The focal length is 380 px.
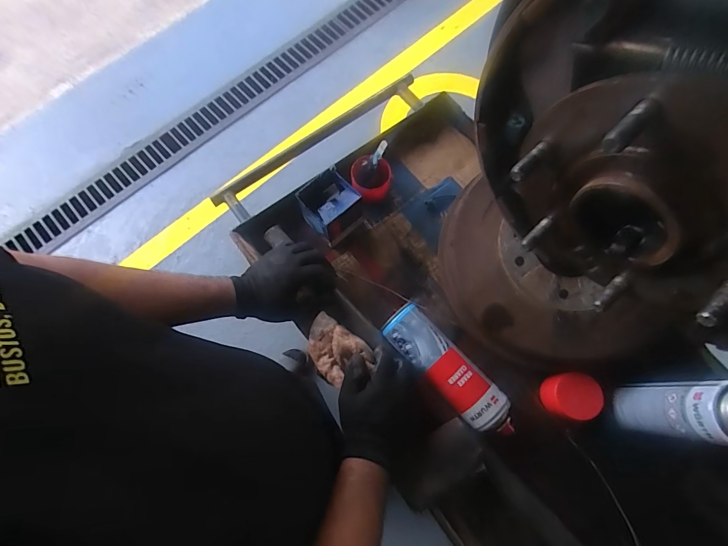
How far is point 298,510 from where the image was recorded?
432 millimetres

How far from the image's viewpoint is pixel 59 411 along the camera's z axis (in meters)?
0.40

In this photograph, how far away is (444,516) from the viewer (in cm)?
48.7

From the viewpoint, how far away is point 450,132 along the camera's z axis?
28.48 inches

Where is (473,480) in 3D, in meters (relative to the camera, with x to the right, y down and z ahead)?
(0.144, 0.275, 0.492)

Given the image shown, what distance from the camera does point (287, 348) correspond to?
21.63 inches

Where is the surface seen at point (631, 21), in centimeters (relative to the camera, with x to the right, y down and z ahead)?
(16.6, -15.5, 24.6)

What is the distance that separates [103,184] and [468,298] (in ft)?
5.62

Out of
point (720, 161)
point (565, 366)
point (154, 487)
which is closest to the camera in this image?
point (720, 161)

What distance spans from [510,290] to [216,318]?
40.9 centimetres

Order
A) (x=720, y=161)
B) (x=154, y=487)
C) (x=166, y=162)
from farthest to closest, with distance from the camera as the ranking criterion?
(x=166, y=162) > (x=154, y=487) > (x=720, y=161)

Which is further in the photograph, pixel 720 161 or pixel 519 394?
pixel 519 394

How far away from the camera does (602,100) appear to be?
8.86 inches

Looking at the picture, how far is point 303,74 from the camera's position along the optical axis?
1.82 meters

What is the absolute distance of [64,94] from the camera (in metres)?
1.75

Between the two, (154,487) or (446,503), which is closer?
(154,487)

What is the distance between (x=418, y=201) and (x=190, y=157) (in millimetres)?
1336

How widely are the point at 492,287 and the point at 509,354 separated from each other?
10.5 centimetres

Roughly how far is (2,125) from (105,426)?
2114 millimetres

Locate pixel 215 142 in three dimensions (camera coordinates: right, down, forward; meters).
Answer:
(-0.651, -0.568, 1.682)

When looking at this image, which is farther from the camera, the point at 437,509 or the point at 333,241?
the point at 333,241

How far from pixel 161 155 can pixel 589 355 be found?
1.80 m

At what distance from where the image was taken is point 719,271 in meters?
0.24
